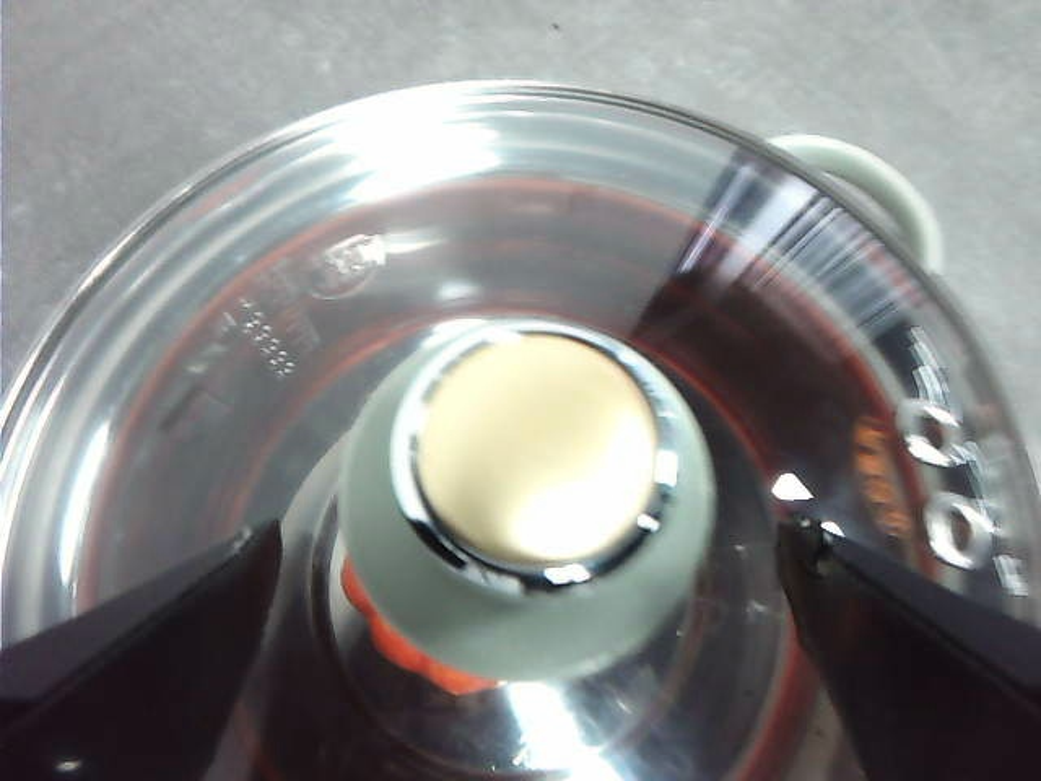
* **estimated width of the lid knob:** 3.9 centimetres
